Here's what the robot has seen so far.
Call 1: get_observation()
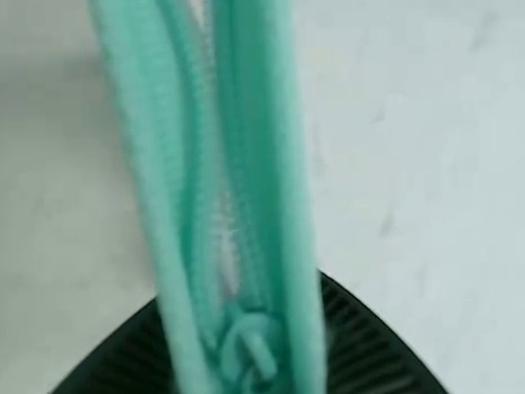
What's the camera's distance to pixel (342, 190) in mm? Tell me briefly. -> Looks like 247 millimetres.
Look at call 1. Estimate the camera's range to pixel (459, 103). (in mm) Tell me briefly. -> Its depth is about 249 millimetres.
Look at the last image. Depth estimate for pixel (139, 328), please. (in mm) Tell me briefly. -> 107 millimetres, roughly.
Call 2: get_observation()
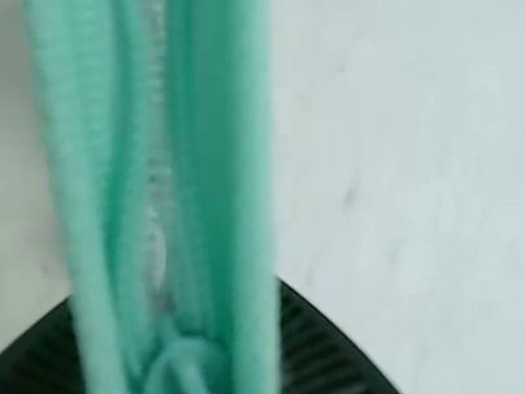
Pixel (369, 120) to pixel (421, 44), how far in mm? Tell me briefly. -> It comes to 38 millimetres.
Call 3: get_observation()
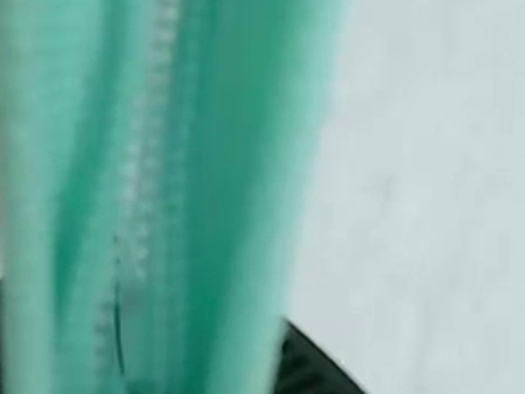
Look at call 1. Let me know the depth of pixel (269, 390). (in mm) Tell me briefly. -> Roughly 98 millimetres from the viewpoint.
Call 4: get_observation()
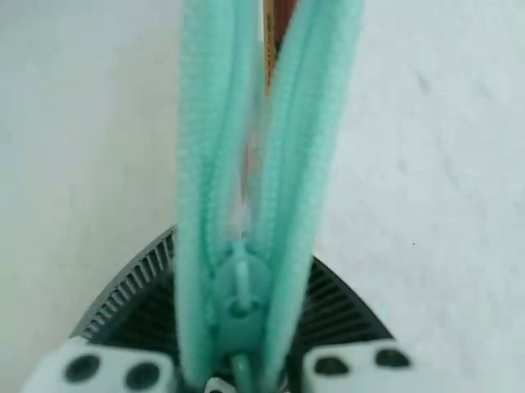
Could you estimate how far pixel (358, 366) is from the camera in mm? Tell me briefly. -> Pixel (358, 366) sits about 73 millimetres away.
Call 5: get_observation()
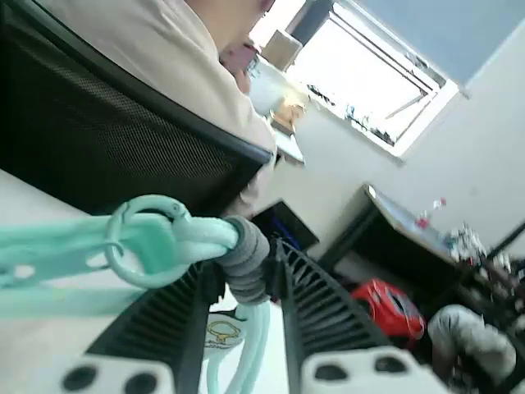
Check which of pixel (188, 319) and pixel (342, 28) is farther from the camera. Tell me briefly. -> Farther: pixel (342, 28)
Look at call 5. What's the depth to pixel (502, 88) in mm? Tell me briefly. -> The camera is 2125 millimetres from pixel (502, 88).
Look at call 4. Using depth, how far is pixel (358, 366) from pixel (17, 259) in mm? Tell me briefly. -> About 360 millimetres.
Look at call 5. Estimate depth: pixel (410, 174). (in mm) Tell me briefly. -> Approximately 2362 millimetres.
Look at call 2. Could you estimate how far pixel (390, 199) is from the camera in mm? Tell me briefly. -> That's 256 millimetres.
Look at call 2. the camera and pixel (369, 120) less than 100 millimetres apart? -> nope
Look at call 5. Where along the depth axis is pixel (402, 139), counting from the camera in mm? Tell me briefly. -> Depth: 2282 millimetres.
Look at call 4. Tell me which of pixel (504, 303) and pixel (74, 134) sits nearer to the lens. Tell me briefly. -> The closer one is pixel (504, 303).
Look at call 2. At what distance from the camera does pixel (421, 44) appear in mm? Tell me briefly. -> Somewhere near 249 millimetres.
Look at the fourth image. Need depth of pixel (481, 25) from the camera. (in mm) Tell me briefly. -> Depth: 234 millimetres.
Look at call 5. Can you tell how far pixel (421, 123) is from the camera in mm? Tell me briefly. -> Around 2238 millimetres.
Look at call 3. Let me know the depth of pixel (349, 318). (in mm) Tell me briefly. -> 260 millimetres from the camera.
